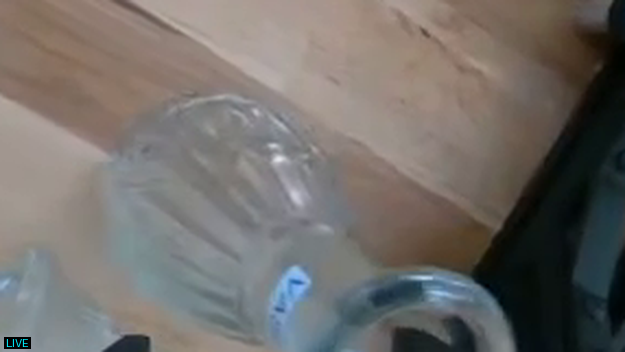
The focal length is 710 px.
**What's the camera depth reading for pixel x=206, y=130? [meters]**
0.233m

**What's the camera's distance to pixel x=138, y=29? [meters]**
0.220m

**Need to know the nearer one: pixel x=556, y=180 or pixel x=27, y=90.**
Pixel x=27, y=90

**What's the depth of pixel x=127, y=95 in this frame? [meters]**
0.222m

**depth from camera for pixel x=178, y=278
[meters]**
0.236m

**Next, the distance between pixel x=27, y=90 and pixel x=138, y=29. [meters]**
0.039m

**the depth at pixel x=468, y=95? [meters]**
0.265m

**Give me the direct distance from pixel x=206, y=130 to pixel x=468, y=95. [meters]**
0.095m

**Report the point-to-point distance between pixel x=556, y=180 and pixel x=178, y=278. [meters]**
0.139m

